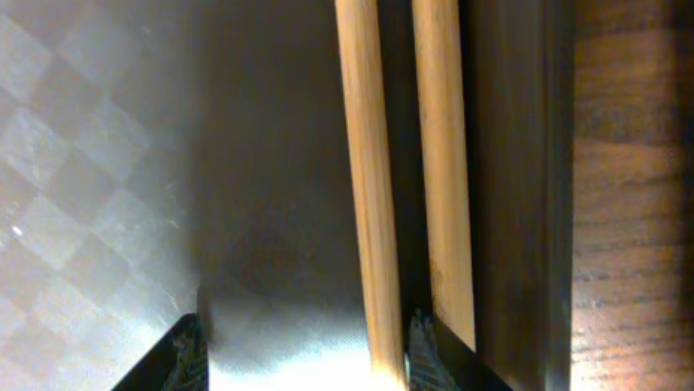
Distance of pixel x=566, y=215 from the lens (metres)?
0.089
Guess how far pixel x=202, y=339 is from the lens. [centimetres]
9.6
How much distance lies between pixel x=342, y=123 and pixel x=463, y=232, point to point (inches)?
1.2
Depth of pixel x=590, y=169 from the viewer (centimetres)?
9.0
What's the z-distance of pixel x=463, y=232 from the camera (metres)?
0.090
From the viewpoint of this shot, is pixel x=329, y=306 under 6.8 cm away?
Nope.
